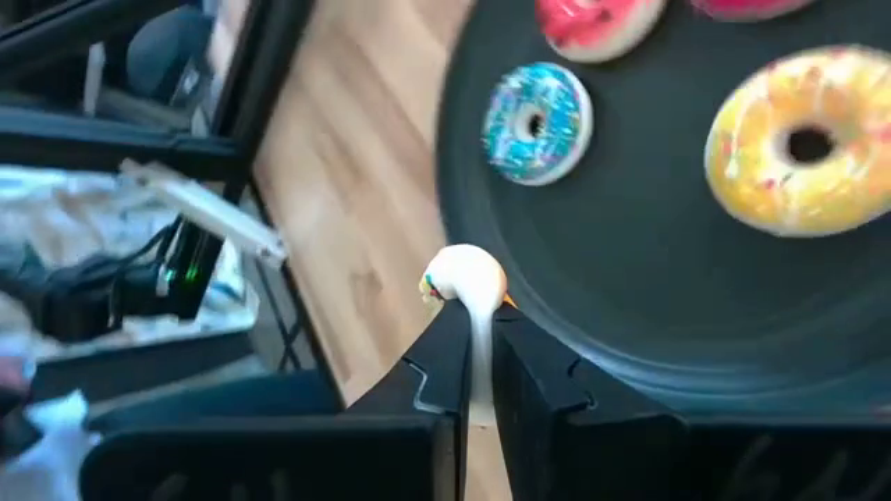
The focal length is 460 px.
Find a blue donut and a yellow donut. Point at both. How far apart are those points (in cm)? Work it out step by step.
Blue donut: pixel (536, 130), depth ≈ 18.5 cm
Yellow donut: pixel (799, 134), depth ≈ 12.4 cm
Gap across the image ≈ 6.3 cm
Depth gap = 18.5 - 12.4 = 6.1 cm
Distance = sqrt(gap across the image^2 + depth gap^2) = sqrt(6.3^2 + 6.1^2) = 8.8 cm
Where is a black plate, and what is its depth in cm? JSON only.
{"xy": [731, 315], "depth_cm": 14.8}
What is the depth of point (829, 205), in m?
0.12
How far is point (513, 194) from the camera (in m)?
0.21
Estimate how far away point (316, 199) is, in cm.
35.2
